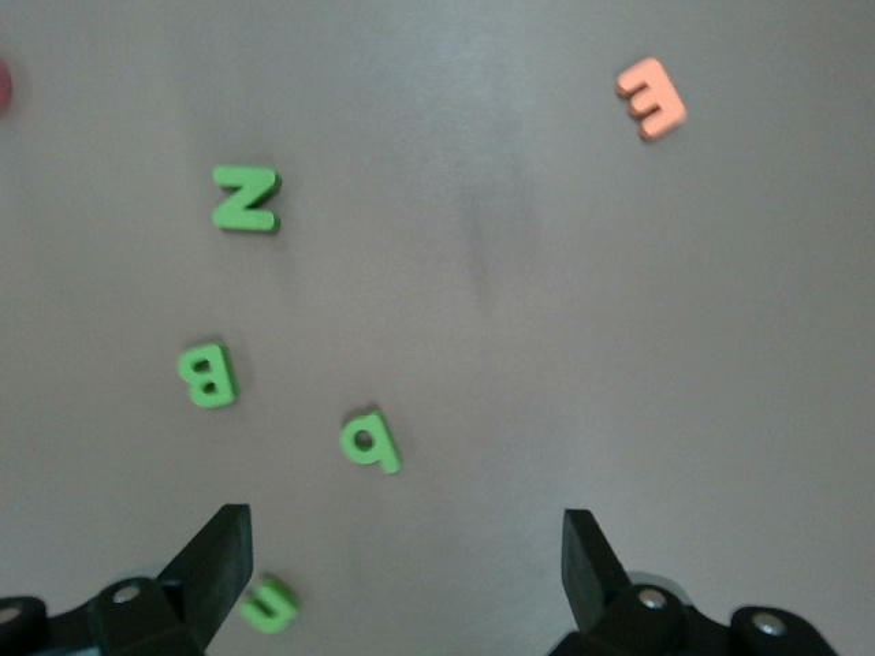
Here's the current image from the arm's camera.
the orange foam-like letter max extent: 3.4 centimeters.
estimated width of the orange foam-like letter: 2.2 centimeters.
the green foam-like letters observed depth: 27.9 centimeters.
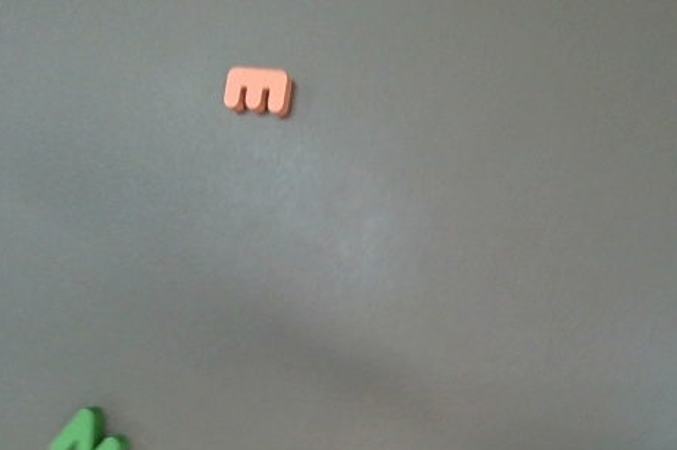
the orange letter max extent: 3.4 centimeters.
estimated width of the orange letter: 2.2 centimeters.
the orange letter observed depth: 27.8 centimeters.
